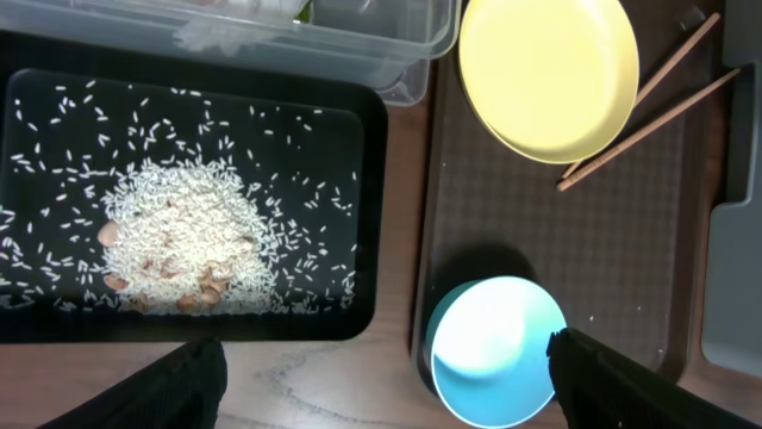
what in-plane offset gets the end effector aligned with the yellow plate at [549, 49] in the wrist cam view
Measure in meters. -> Right: 0.156 metres / up: 0.053 metres
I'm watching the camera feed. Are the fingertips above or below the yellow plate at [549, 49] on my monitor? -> Below
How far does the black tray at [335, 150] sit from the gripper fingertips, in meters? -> 0.239 metres
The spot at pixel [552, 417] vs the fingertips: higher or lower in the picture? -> Lower
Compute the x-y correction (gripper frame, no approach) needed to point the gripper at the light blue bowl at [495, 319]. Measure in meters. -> Right: 0.100 metres / down: 0.163 metres
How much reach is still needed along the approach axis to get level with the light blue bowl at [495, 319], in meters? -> 0.198 metres
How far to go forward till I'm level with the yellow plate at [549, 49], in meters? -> 0.324 metres
